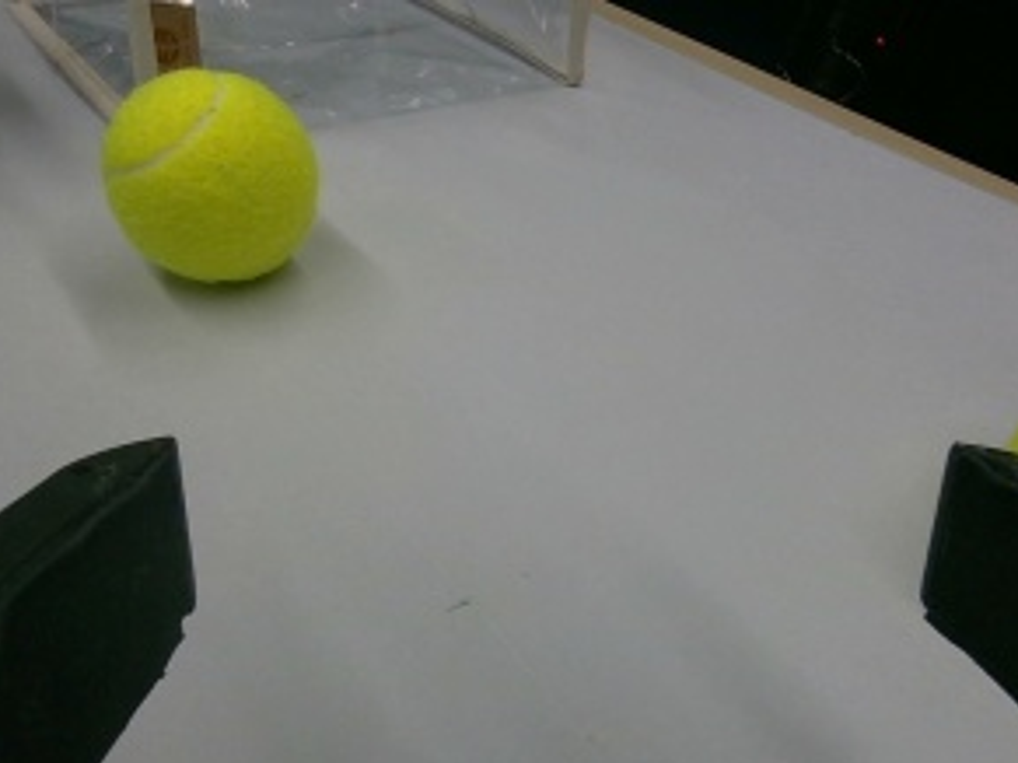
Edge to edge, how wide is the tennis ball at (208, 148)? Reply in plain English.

A grasp on the tennis ball at (208, 148) requires a jaw opening of about 61 mm.

